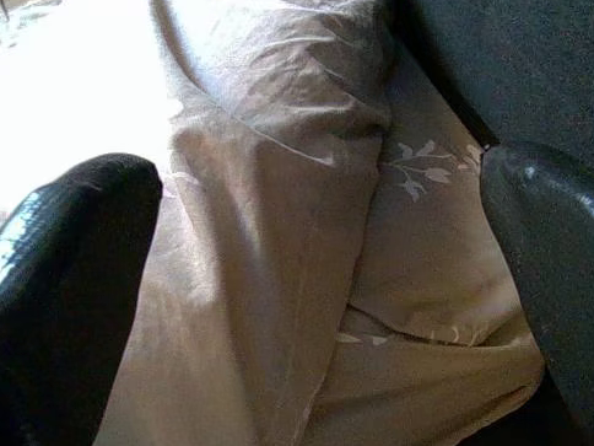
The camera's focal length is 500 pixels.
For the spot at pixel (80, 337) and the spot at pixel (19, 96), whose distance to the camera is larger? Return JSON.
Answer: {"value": "spot at pixel (19, 96)"}
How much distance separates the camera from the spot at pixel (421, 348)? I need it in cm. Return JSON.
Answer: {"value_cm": 31.5}
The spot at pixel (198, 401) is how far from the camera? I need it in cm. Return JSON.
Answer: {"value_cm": 20.0}
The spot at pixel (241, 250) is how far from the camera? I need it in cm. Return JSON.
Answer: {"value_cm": 22.1}
